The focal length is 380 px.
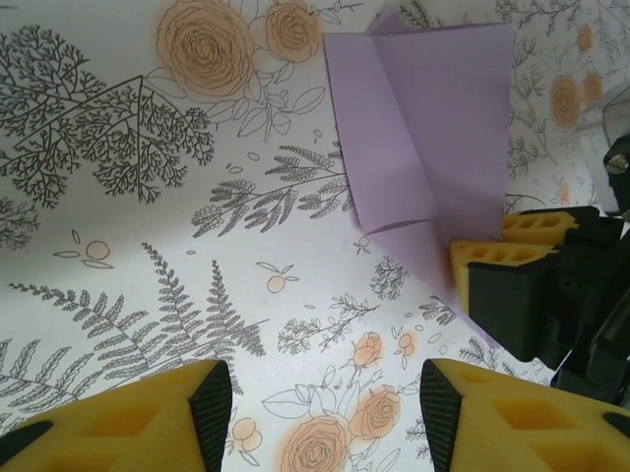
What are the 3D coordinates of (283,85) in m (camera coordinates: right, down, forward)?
(-0.016, -0.069, 0.173)

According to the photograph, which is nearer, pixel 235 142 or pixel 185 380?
pixel 185 380

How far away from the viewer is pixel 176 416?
0.065 metres

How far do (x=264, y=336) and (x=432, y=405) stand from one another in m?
0.103

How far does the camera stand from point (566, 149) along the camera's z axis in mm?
285

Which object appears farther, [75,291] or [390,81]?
[390,81]

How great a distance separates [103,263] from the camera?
14.2 centimetres

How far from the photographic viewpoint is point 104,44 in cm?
13.9

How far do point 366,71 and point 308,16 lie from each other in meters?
0.039

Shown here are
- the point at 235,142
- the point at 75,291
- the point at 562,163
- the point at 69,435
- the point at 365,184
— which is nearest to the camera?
the point at 69,435

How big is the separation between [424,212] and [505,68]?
82 millimetres

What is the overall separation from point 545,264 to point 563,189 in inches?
6.14

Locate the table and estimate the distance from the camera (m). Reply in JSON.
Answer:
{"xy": [149, 246], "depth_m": 0.150}

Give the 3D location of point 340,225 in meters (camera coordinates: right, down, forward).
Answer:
(0.011, -0.005, 0.192)

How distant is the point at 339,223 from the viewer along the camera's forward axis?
191 mm

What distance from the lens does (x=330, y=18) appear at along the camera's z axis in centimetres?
18.3

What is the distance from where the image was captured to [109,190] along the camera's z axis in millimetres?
142

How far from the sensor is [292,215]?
17.9 centimetres
